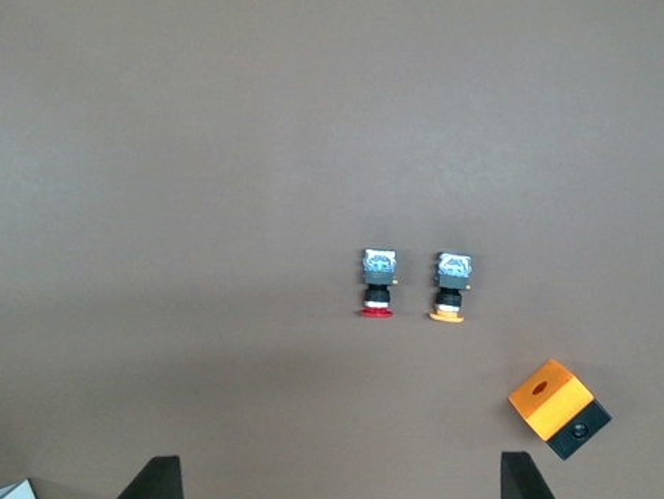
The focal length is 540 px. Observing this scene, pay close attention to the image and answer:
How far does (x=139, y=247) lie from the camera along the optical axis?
64.7 cm

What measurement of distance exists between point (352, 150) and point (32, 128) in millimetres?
363

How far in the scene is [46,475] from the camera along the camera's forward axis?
2.213 ft

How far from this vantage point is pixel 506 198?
0.614 m

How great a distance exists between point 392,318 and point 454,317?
0.074 metres

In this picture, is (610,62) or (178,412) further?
(178,412)

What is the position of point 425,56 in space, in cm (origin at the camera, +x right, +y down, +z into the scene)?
(10.5, -21.6, 60.8)

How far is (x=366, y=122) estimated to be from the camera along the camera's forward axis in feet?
2.027

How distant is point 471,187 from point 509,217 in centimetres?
5.7

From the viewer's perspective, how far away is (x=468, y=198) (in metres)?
0.617

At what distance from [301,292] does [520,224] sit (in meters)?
0.266

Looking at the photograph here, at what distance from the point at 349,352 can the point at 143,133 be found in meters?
0.344

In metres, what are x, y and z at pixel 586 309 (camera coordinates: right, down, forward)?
(0.301, 0.070, 0.617)

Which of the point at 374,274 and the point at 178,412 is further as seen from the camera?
the point at 178,412

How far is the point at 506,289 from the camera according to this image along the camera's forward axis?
622 millimetres

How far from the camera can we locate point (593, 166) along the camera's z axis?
60.4 cm

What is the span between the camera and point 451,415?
0.638 m

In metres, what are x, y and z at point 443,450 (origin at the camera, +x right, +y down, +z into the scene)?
(0.135, 0.245, 0.642)

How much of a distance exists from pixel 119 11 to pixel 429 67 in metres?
0.350

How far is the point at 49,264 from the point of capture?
2.149ft

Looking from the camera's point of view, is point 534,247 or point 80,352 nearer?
point 534,247
